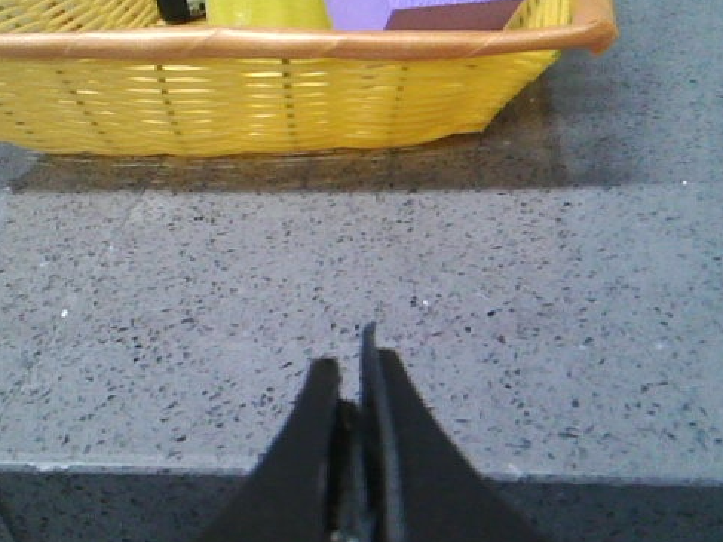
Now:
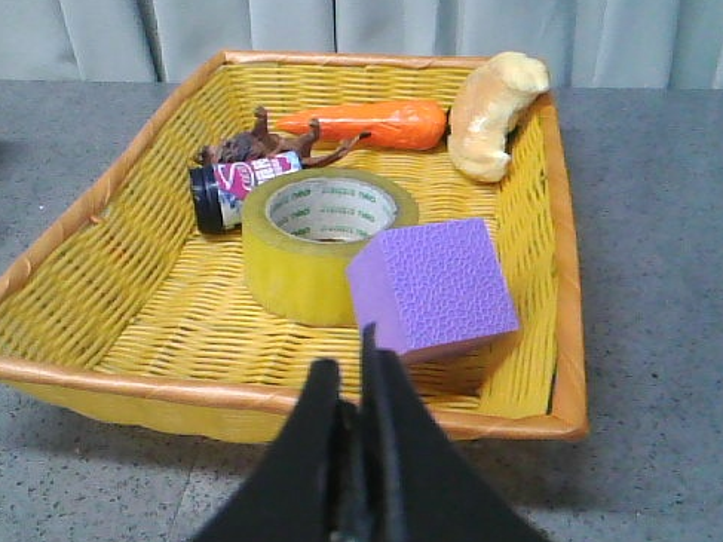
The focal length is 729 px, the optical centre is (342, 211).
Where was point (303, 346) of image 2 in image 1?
hidden
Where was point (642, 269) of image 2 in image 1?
[670, 12]
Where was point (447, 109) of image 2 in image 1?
out of view
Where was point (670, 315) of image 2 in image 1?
[706, 39]
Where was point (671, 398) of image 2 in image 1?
[715, 95]
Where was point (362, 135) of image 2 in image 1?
out of view
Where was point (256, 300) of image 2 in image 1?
hidden
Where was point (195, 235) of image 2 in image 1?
[158, 26]
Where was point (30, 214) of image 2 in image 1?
out of view
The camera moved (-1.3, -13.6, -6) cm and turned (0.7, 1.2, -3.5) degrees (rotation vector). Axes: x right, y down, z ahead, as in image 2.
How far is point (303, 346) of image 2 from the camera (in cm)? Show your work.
Match in image 1: hidden, so can't triangulate
Estimated depth ≈ 41.9 cm
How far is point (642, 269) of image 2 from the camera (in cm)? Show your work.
Match in image 1: (670, 12)
Lens distortion: small
With the camera's turn undone = (670, 12) rotated by (-0.7, -1.2, 3.5) degrees = (662, 43)
Shift in y = 43 - 269 = -226 px
Pixels from centre = 43 - 211 = -168 px
Depth = (focal length · move down - pixels from centre · move ahead) / shift = (729 · (-13.6) - (-168) · (-6)) / (-226) = (-9914.4 - 1008) / (-226) = -10922.4 / (-226) = 48.3 cm
